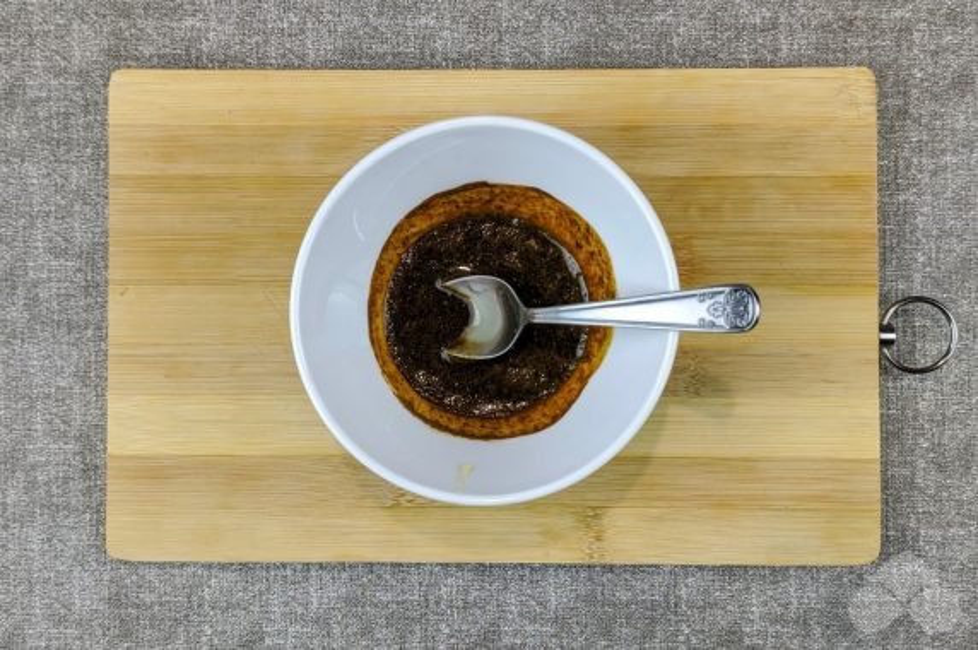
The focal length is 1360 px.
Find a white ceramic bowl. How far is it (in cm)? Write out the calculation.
Pixel: (346, 312)
Endpoints: (469, 503), (479, 117)
Size in the image = √((479 − 469)² + (503 − 117)²) = 386 px
Actual size ≈ 14.1 cm
Depth = focal length × actual size / size in the image = 1360 × 14.1 / 386 = 49.7 cm
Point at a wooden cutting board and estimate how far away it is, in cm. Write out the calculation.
Pixel: (667, 486)
Endpoints: (113, 315), (872, 329)
Size in the image = √((872 − 113)² + (329 − 315)²) = 759 px
Actual size ≈ 29.6 cm
Depth = focal length × actual size / size in the image = 1360 × 29.6 / 759 = 53.0 cm
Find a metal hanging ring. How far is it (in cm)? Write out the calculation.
Pixel: (891, 334)
Endpoints: (879, 329), (956, 341)
Size in the image = √((956 − 879)² + (341 − 329)²) = 78 px
Actual size ≈ 3.1 cm
Depth = focal length × actual size / size in the image = 1360 × 3.1 / 78 = 54.1 cm
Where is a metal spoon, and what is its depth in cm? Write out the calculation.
Pixel: (640, 310)
Endpoints: (469, 317), (760, 307)
Size in the image = √((760 − 469)² + (317 − 307)²) = 291 px
Actual size ≈ 10.3 cm
Depth = focal length × actual size / size in the image = 1360 × 10.3 / 291 = 48.1 cm
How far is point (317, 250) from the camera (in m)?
0.48
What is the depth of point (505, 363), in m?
0.53
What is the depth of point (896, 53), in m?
0.57
